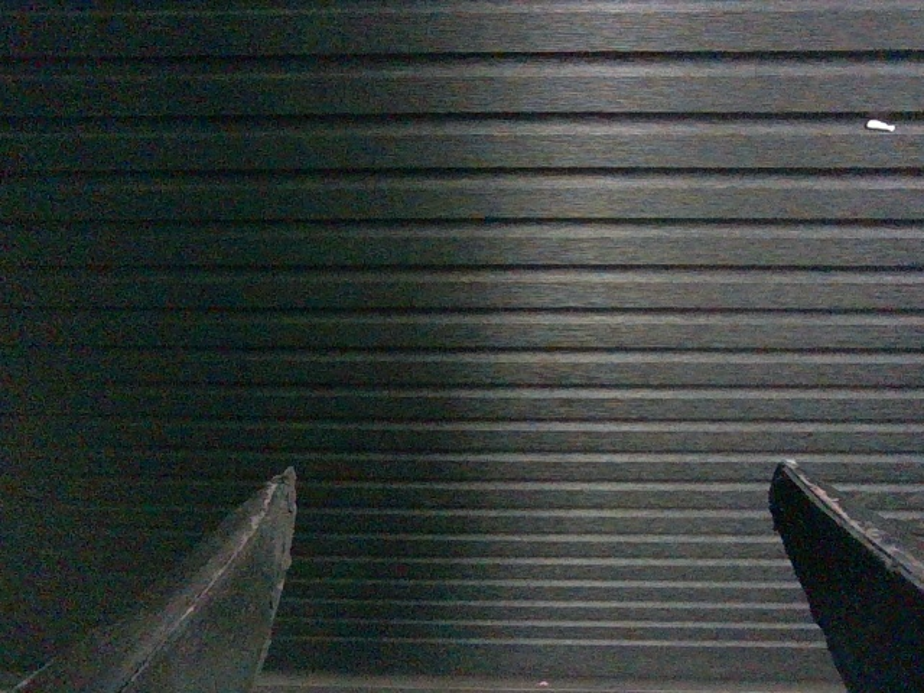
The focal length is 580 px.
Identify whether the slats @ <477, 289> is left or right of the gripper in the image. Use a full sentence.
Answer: To line up with the slats @ <477, 289>, the gripper must shift left.
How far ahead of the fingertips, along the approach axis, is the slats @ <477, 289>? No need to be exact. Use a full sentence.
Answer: Projected onto the approach axis, the distance from the fingertips to the slats @ <477, 289> comes to 20 centimetres.
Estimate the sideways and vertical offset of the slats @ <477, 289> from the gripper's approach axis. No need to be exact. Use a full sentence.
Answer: To center the slats @ <477, 289> on the tool axis, the gripper moves 1 centimetre left and 5 centimetres down.
